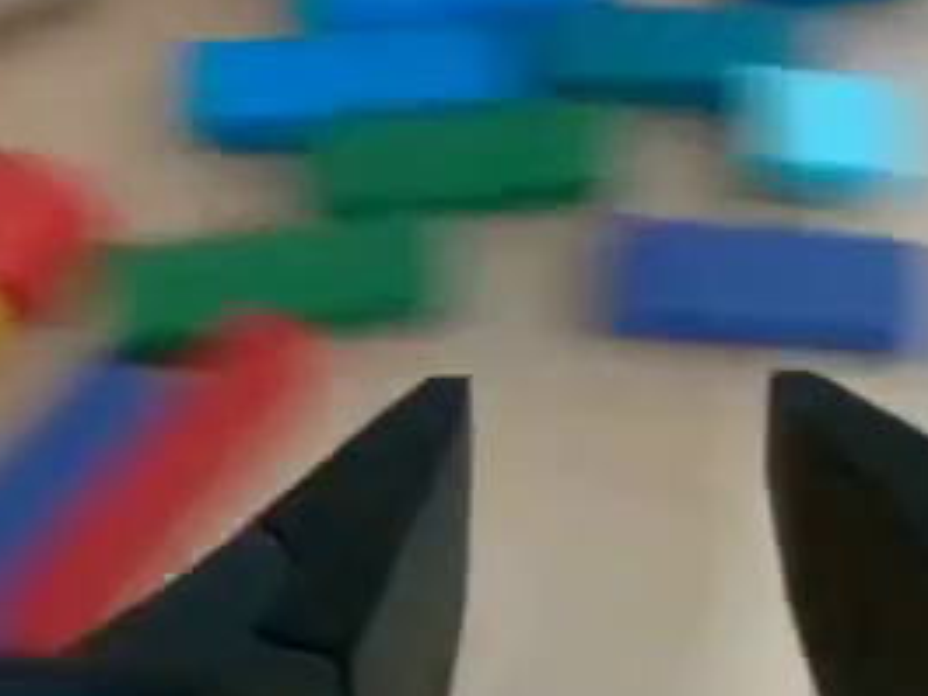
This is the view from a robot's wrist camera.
Question: When the green block @ (495,155) and the small red block @ (15,218) are slid together sideways, which edge of the small red block @ (15,218) makes contact, right or left?
Answer: right

Question: If this photo were cropped to just its left half, would most of the small red block @ (15,218) survive the crop?
Answer: yes

